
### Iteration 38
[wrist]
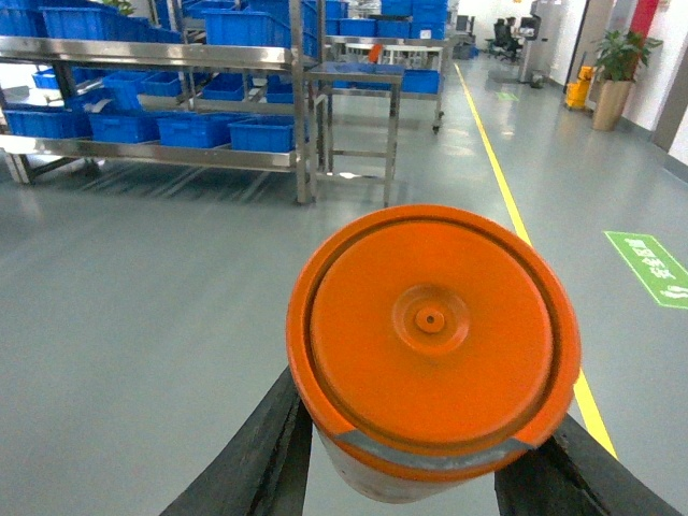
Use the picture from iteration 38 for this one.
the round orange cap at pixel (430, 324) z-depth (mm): 65

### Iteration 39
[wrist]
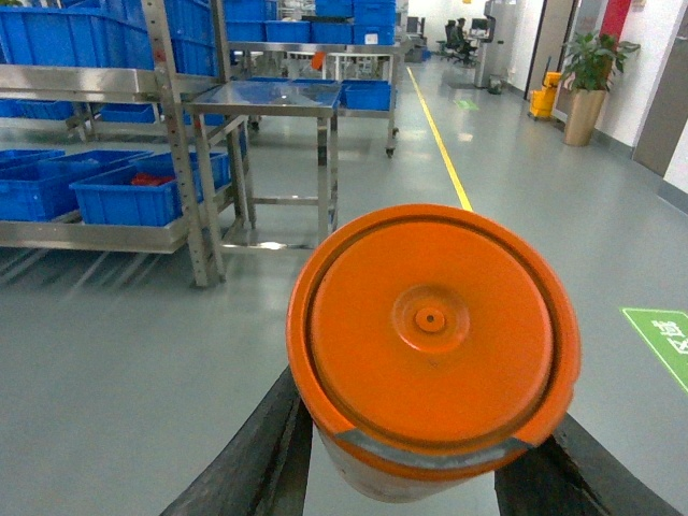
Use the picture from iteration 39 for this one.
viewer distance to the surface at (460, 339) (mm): 65
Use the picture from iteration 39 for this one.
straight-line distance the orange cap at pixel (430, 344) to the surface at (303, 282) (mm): 23

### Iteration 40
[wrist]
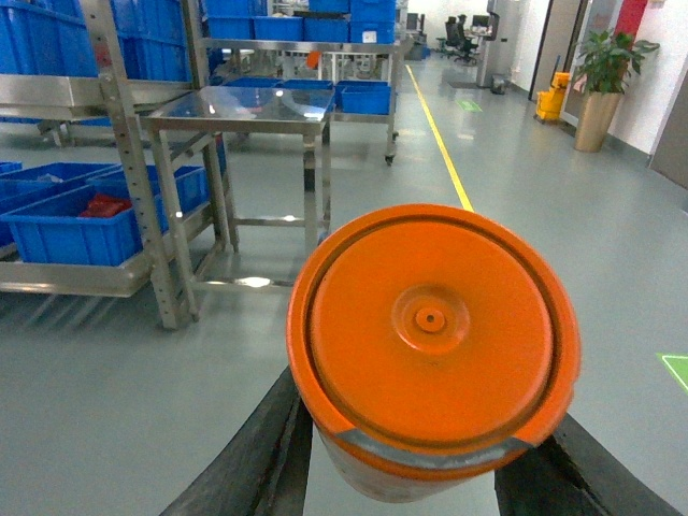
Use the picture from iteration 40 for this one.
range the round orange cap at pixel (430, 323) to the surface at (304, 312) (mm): 19
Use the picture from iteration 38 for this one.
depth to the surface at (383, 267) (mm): 68
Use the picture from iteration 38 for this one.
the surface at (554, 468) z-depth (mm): 72
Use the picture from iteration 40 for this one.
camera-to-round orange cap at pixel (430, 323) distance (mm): 66
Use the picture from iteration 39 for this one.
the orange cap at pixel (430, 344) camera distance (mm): 65
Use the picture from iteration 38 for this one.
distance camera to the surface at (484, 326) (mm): 65
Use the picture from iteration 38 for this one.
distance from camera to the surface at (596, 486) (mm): 67
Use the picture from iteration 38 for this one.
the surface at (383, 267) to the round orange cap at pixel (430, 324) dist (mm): 11
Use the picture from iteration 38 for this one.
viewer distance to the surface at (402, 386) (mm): 63
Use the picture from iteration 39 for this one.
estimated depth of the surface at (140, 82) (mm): 1355
